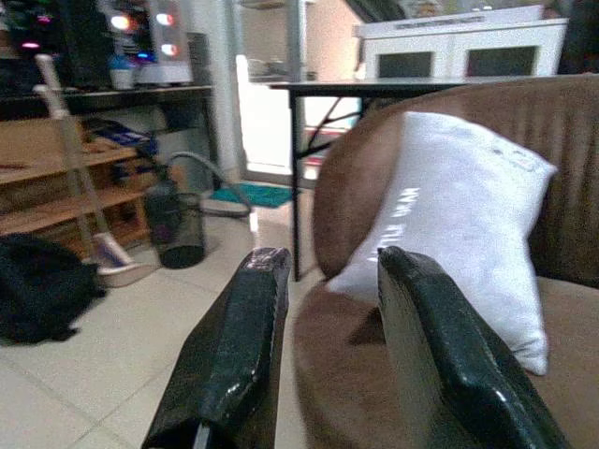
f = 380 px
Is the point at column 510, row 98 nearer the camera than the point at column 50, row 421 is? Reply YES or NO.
YES
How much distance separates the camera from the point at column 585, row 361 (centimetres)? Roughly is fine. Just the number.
50
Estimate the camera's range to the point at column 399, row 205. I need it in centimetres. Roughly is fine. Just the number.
56
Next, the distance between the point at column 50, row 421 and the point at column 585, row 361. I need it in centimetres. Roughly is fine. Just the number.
107
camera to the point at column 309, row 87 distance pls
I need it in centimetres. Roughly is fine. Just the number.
111
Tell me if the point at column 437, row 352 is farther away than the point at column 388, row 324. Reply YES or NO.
NO
